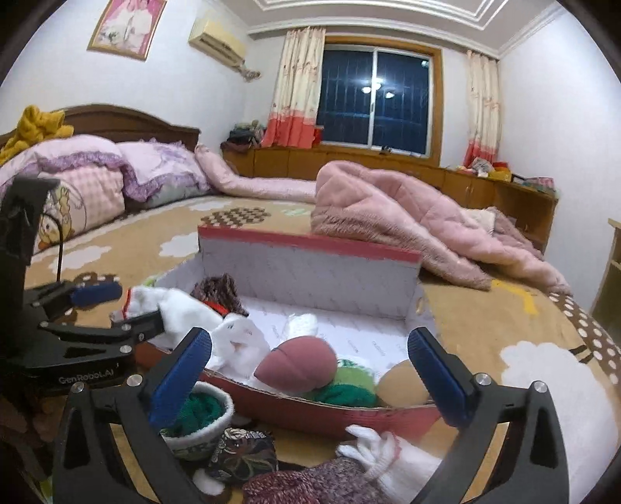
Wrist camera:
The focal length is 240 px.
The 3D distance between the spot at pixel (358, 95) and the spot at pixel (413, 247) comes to 2759 millimeters.
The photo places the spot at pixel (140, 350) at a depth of 152 millimeters.
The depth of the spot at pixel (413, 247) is 361 millimeters.
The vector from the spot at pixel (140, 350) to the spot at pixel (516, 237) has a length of 929 millimeters.
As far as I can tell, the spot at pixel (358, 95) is 2296 millimeters from the camera.
